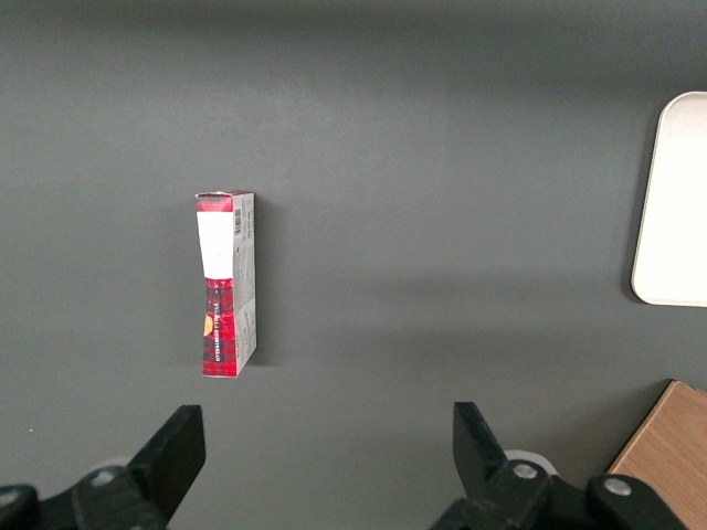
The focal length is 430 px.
Find the distance between the red-and-grey carton at column 227, row 284 and the camera. Answer: Around 45.6 cm.
Find the distance between the red-and-grey carton at column 227, row 284 and the surface at column 82, row 84. Answer: Around 30.4 cm.
Give me the range from the camera to the surface at column 261, row 126. Answer: Around 51.4 cm.
Estimate depth: the surface at column 340, row 424. Answer: Around 59.3 cm.
Which one's further back, the surface at column 396, row 499 or the surface at column 280, row 51? Answer: The surface at column 396, row 499.
